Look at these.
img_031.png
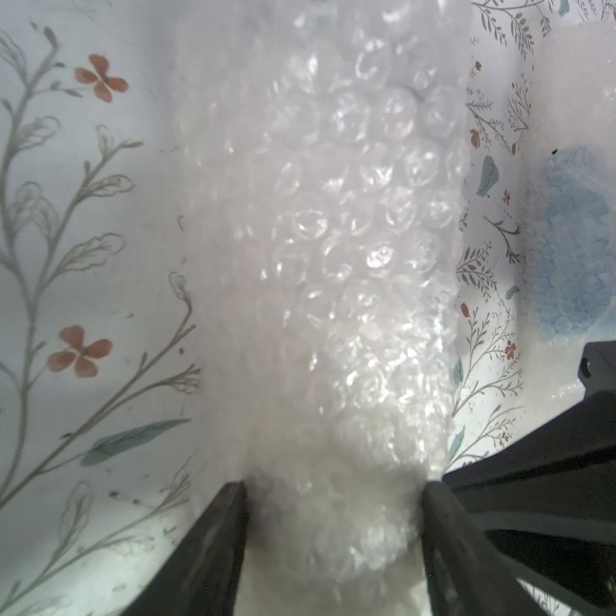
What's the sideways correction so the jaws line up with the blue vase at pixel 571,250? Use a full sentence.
I need to move sideways to line up with the blue vase at pixel 571,250, and the move is 0.152 metres to the right.
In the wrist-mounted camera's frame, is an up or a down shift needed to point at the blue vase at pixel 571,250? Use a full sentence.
In the gripper's camera frame, the direction toward the blue vase at pixel 571,250 is up.
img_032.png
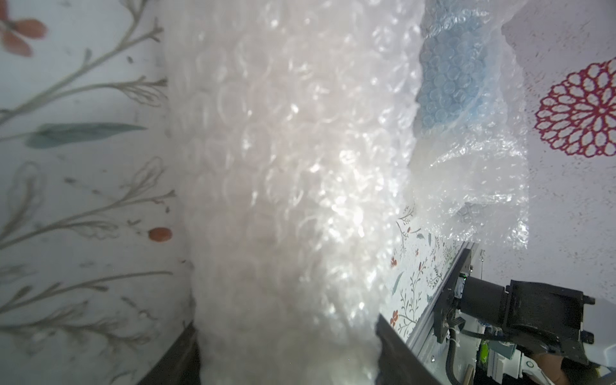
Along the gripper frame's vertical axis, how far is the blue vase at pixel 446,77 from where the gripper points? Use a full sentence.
The up/down move of the end effector in its own frame that lines it up with the blue vase at pixel 446,77 is 0.086 metres up.
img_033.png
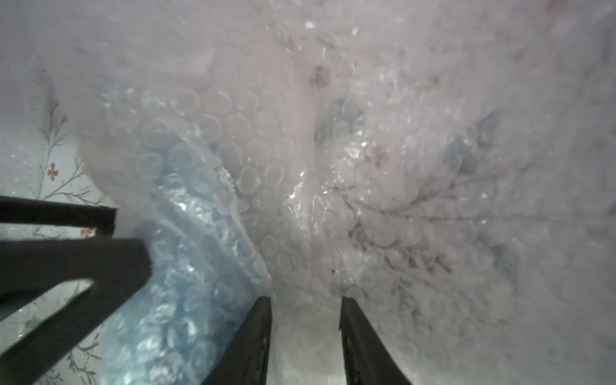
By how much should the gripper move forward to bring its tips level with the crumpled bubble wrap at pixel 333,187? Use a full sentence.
Projected onto the approach axis, the distance from the fingertips to the crumpled bubble wrap at pixel 333,187 comes to 0.036 metres.
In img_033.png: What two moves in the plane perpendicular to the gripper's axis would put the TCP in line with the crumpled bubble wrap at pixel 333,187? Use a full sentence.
Aligning the claw with the crumpled bubble wrap at pixel 333,187 in the gripper's frame takes 0.013 metres to the right and 0.039 metres up.
